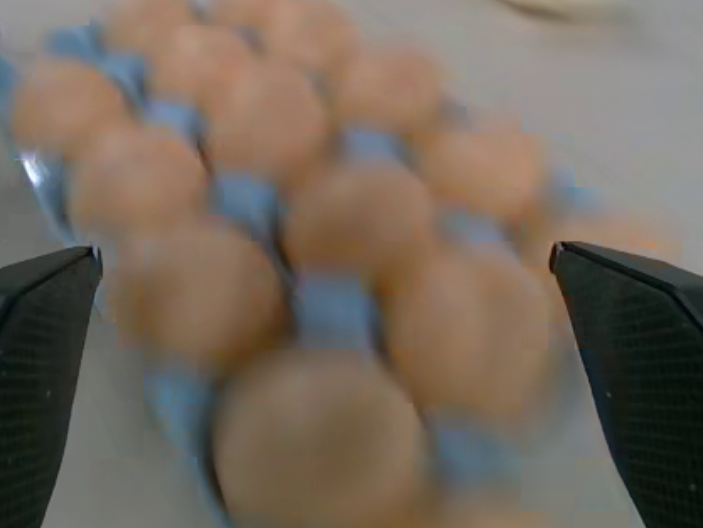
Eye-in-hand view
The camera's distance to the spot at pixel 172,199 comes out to 17.2 cm.
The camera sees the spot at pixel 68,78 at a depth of 20.2 cm.
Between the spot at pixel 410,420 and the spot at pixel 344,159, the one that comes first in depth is the spot at pixel 410,420.
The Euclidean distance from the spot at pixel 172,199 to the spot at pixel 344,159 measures 5.1 cm.
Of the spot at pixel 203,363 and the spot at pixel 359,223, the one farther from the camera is the spot at pixel 359,223.
